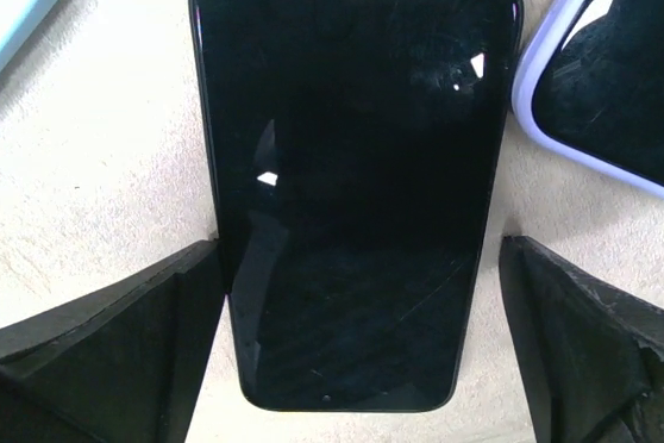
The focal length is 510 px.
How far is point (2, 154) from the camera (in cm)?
13.2
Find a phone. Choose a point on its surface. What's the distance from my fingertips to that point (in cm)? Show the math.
Where the fingertips would meet: at (365, 248), depth ≈ 14.8 cm
Phone: at (357, 41), depth ≈ 11.1 cm
Ahead = object depth - fingertip depth = 11.1 - 14.8 = -3.7 cm
Right of the fingertips ≈ 0.0 cm
Down from the fingertips ≈ -5.1 cm
Distance = √(ahead² + right² + down²) = √((-3.7)² + 0.0² + (-5.1)²) = 6.3 cm
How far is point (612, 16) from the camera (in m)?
0.103
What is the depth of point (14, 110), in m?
0.126
